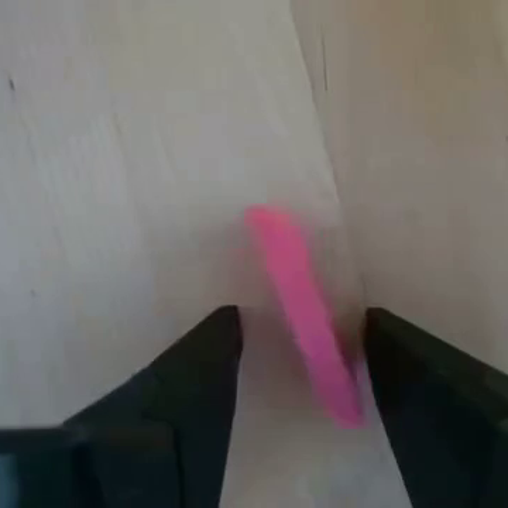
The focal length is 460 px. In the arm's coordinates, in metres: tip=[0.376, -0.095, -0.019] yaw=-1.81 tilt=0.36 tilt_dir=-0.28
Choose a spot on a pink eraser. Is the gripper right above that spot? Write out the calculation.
Pink eraser: at (288, 282)
Going straight down, the gripper lands at: (309, 331)
Gap right in the image ≈ -0.006 m
Gap up in the image ≈ 0.012 m
Image right, in the arm's axes = (cos(yaw), sin(yaw)) = (cos(-1.81), sin(-1.81)) = (-0.237, -0.972)
Image up, in the arm's axes = (-sin(yaw), cos(yaw)) = (0.972, -0.237)
Move = gap right × image right + gap up × image up = -0.006 × (-0.237, -0.972) + 0.012 × (0.972, -0.237) = (0.013, 0.003) m
New position = tip + move = (0.376, -0.095) + (0.013, 0.003) = (0.389, -0.092) m
Length of the move = √(0.013² + 0.003²) = 0.013 m
Lined up (within 0.02 m)? 0.013 < 0.02, so yes
